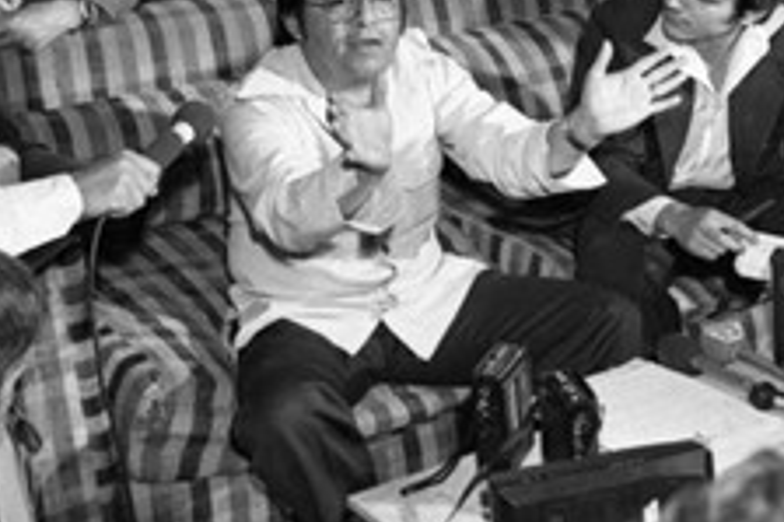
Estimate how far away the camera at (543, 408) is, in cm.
238.7
